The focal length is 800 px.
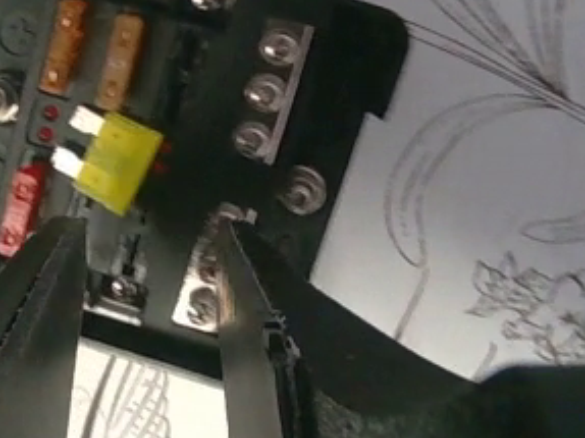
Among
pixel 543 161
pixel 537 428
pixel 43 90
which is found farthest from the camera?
pixel 543 161

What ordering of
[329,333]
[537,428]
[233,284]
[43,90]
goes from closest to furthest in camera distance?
[537,428], [329,333], [233,284], [43,90]

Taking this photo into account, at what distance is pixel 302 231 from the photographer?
177 millimetres

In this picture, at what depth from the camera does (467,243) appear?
20.1 cm

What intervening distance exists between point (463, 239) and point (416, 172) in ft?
0.066

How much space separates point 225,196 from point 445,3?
0.220 feet

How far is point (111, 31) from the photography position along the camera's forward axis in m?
0.159

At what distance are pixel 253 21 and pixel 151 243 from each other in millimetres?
52

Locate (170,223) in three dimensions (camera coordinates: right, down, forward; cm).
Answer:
(-2.6, 0.1, 17.1)

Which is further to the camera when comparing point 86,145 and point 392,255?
point 392,255

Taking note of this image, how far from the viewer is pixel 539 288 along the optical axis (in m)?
0.206

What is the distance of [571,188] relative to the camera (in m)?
0.198

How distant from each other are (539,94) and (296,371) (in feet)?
0.426

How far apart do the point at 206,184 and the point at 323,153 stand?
2.5 cm

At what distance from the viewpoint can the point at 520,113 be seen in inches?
7.57

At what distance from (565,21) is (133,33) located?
9.7 cm

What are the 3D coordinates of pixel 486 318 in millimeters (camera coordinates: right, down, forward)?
(46, 24, 207)

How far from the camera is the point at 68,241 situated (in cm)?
12.3

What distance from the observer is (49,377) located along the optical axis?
4.05 inches

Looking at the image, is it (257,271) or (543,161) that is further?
(543,161)

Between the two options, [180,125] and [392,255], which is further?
[392,255]

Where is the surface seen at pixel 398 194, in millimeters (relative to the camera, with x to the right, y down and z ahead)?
(24, -6, 197)

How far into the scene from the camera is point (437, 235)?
0.200 meters
